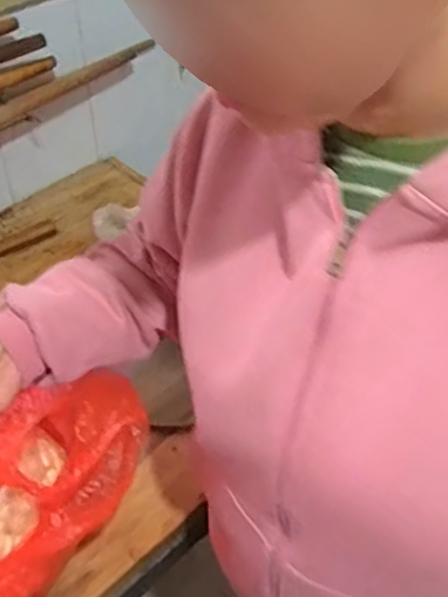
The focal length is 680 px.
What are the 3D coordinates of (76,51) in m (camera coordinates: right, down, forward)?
(-0.267, -0.450, 1.189)

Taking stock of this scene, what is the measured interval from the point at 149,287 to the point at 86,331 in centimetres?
7.7

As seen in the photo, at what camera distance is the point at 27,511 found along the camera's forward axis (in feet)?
2.23

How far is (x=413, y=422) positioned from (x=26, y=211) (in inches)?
38.95

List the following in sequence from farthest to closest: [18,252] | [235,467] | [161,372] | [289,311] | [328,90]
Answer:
[18,252] → [161,372] → [235,467] → [289,311] → [328,90]

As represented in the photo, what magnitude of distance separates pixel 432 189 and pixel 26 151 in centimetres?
98.4

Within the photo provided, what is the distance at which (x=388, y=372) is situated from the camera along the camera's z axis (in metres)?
0.43

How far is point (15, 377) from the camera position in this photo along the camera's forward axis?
1.938ft

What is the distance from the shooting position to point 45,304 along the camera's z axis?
2.001ft

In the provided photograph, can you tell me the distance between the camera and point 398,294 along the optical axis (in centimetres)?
42.0

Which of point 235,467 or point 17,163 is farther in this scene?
point 17,163

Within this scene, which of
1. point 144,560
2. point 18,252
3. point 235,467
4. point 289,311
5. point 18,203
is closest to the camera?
point 289,311

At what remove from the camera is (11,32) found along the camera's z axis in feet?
3.48

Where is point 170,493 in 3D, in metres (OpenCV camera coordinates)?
(-0.065, 0.229, 0.815)

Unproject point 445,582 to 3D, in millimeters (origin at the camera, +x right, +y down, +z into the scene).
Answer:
(139, 179, 454)

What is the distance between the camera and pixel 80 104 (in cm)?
125.5

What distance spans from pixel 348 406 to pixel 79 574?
45.3 cm

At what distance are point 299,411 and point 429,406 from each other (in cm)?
8.7

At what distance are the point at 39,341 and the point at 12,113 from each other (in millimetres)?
673

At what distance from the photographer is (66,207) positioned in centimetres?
124.9

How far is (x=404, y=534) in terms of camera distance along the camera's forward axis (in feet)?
1.46

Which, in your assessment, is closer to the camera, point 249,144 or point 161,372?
point 249,144

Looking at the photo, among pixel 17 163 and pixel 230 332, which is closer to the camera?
pixel 230 332
